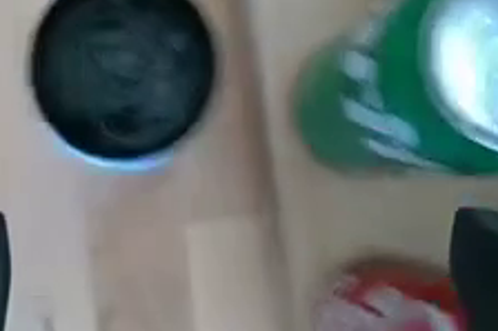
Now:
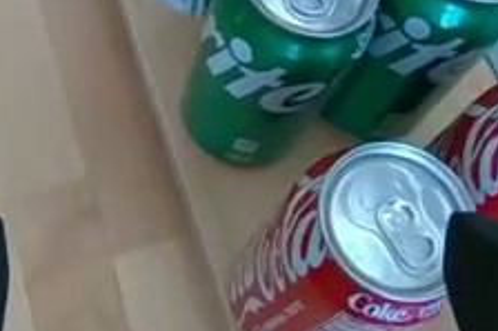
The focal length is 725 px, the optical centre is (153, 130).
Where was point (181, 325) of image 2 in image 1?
[247, 309]
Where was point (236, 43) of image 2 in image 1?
[396, 115]
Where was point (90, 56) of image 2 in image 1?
out of view
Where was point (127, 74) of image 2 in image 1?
[229, 5]
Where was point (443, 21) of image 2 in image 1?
out of view
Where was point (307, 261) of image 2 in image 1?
out of view
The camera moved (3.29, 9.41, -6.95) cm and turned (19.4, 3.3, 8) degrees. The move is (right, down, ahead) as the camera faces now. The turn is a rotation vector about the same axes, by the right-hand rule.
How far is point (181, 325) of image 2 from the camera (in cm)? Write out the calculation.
Same point in image 1: (247, 309)
Lens distortion: small
Corrected for the turn = (247, 309) rotated by (-19.4, -3.3, -8) degrees = (262, 587)
Parallax in y = 587 - 325 = 262 px
Pixels from centre = 587 - 130 = 457 px
Depth = (focal length * move down - pixels from centre * move ahead) / parallax = (725 * 9.41 - 457 * (-6.95)) / 262 = (6822.25 - (-3176.15)) / 262 = 9998.4 / 262 = 38.2 cm
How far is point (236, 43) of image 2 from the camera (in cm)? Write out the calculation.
Same point in image 1: (396, 115)
Lens distortion: small
Corrected for the turn = (396, 115) rotated by (-19.4, -3.3, -8) degrees = (373, 333)
Parallax in y = 333 - 43 = 290 px
Pixels from centre = 333 - 130 = 203 px
Depth = (focal length * move down - pixels from centre * move ahead) / parallax = (725 * 9.41 - 203 * (-6.95)) / 290 = (6822.25 - (-1410.85)) / 290 = 8233.1 / 290 = 28.4 cm
